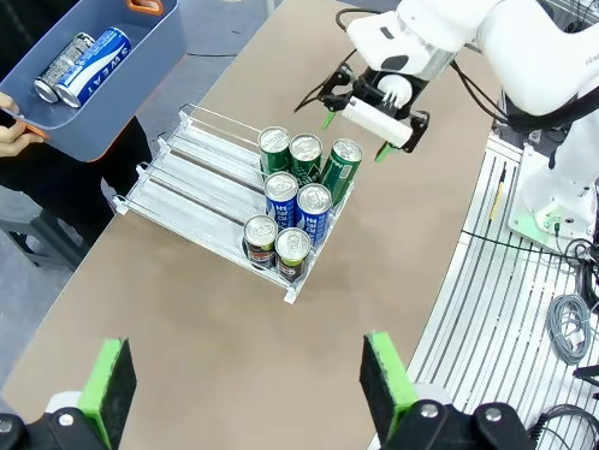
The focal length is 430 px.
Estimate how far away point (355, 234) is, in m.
0.75
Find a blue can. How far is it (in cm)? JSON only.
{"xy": [76, 86], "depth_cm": 58.8}
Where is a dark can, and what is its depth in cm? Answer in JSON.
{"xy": [344, 163], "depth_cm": 65.3}
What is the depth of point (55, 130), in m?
0.52
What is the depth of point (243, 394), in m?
0.65
